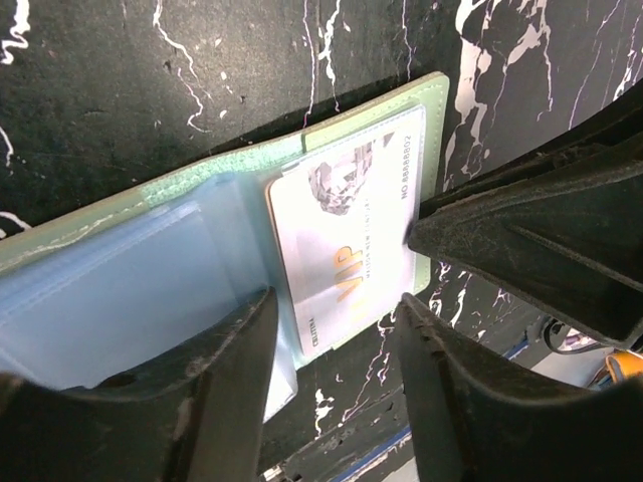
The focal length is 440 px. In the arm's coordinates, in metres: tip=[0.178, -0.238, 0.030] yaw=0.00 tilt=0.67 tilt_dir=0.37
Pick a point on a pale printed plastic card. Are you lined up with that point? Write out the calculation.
Pale printed plastic card: pixel (346, 196)
Going straight down, the gripper lands at: (318, 282)
Gap right in the picture ≈ 0.011 m
Gap up in the picture ≈ 0.032 m
Picture right, in the arm's axes = (cos(yaw), sin(yaw)) = (cos(0.00), sin(0.00)) = (1.000, 0.000)
Picture up, in the arm's axes = (-sin(yaw), cos(yaw)) = (0.000, 1.000)
Move = gap right * picture right + gap up * picture up = 0.011 * (1.000, 0.000) + 0.032 * (0.000, 1.000) = (0.011, 0.032) m
New position = tip + move = (0.178, -0.238) + (0.011, 0.032) = (0.189, -0.206) m
Distance to move = sqrt(0.011^2 + 0.032^2) = 0.034 m
Lined up (within 0.02 m)? 0.034 >= 0.02, so no
